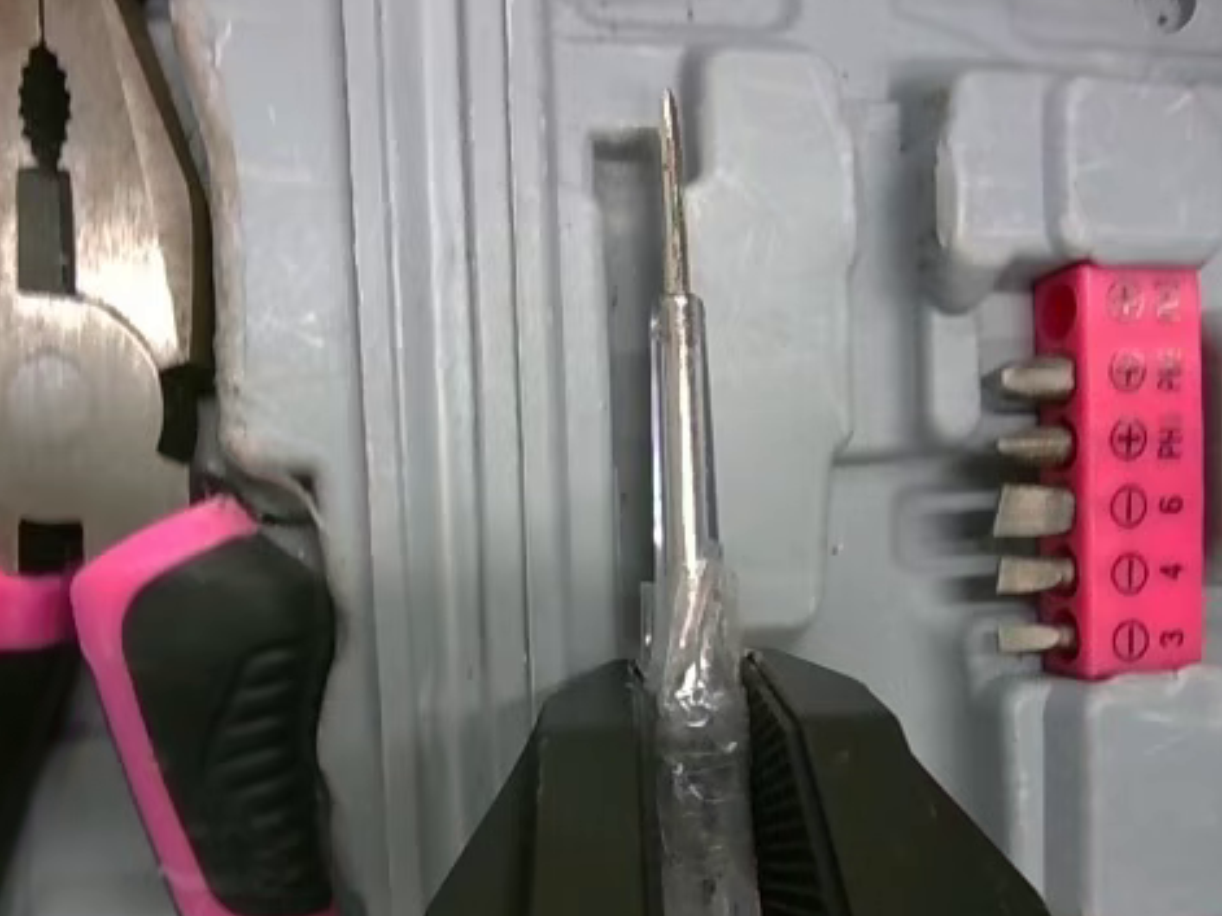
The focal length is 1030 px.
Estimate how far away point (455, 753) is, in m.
0.104
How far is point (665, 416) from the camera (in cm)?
10.5
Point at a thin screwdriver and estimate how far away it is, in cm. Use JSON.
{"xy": [673, 442], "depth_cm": 10.5}
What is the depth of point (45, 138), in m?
0.098
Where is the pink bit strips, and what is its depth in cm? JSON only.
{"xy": [1119, 470], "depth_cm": 11.2}
